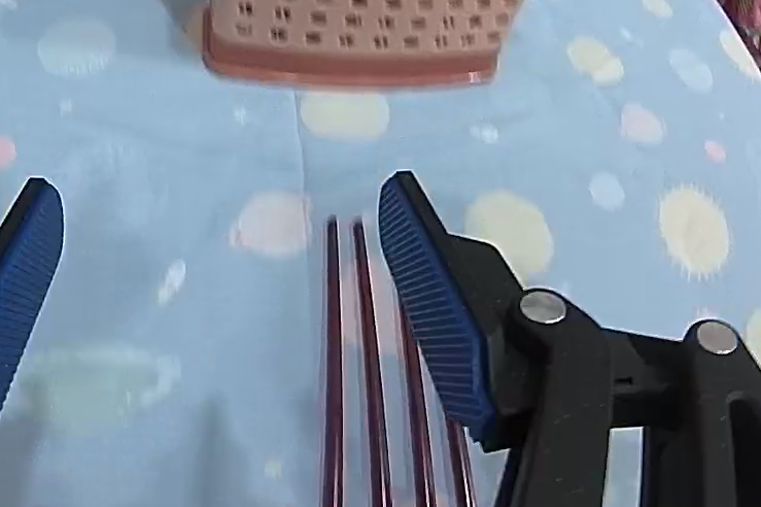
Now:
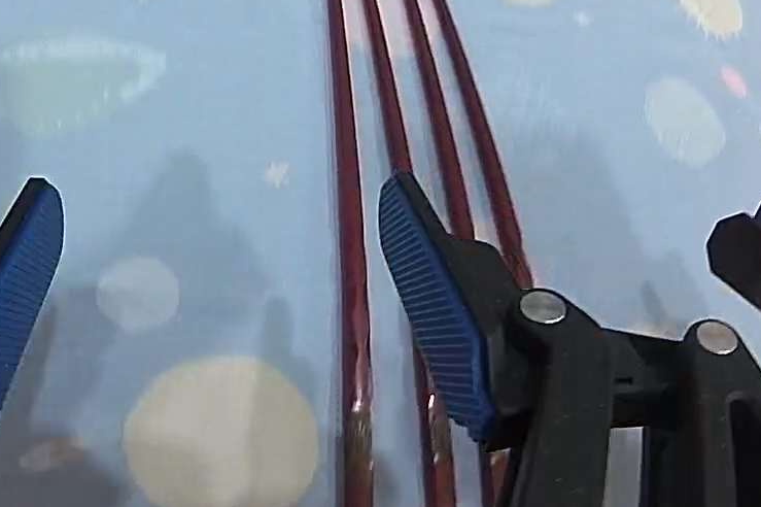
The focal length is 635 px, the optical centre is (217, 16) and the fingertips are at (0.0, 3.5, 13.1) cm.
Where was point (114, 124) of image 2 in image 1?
[135, 422]
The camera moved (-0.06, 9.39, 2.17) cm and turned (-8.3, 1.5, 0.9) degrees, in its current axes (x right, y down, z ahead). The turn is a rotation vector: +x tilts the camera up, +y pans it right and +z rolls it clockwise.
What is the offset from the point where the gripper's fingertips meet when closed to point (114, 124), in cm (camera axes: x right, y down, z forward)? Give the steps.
Same point in image 1: (135, 422)
Lens distortion: too large to triangulate
Depth ≈ 21.2 cm
Right of the camera = (x − centre x) × depth / focal length = (114 − 217) × 21.2 / 635 = -3.4 cm
Down from the camera = (y − centre y) × depth / focal length = (124 − 16) × 21.2 / 635 = 3.6 cm
From the fingertips = (right, down, depth) − fingertips = (-3.4, 3.6, 21.2) − (0.0, 3.5, 13.1) = (-3.4, 0.1, 8.1) cm
Between the fingers? no
